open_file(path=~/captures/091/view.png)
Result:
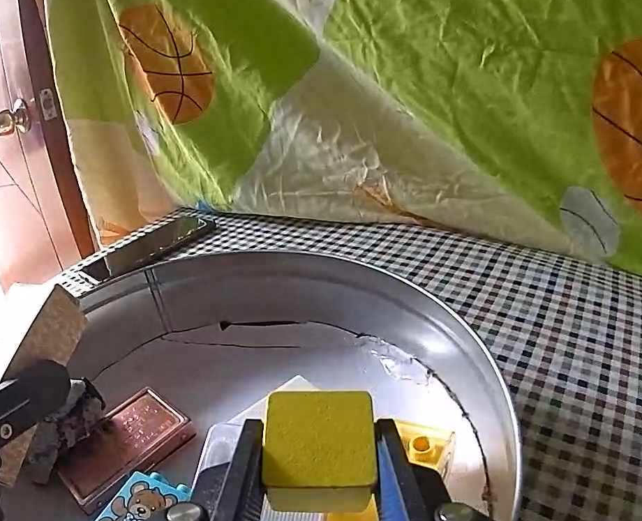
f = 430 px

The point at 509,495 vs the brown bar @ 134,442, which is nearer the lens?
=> The point at 509,495
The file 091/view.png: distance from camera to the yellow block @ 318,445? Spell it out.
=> Ten centimetres
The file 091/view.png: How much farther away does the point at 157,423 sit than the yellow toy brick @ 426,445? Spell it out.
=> Five centimetres
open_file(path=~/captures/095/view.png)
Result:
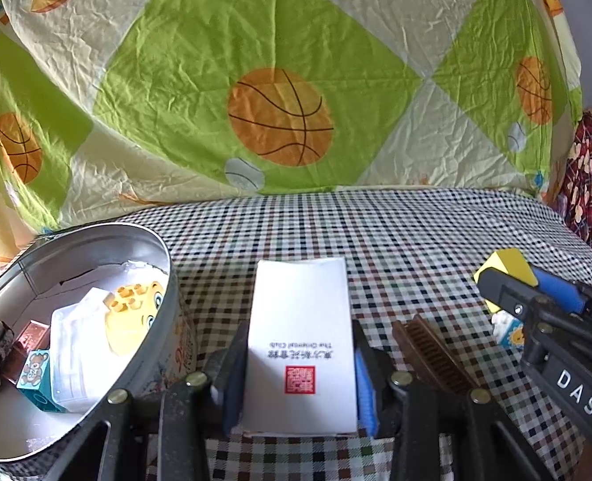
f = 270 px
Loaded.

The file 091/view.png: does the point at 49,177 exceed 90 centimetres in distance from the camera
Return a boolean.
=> False
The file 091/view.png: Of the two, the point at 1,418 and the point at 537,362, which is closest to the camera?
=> The point at 1,418
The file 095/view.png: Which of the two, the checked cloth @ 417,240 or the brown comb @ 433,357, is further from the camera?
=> The checked cloth
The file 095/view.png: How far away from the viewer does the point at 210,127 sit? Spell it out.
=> Thirty-six centimetres
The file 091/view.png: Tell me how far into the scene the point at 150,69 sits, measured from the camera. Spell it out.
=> Forty-five centimetres
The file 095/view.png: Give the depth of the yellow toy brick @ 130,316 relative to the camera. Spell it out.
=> Fifteen centimetres
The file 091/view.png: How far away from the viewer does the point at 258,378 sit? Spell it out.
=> Twenty-five centimetres
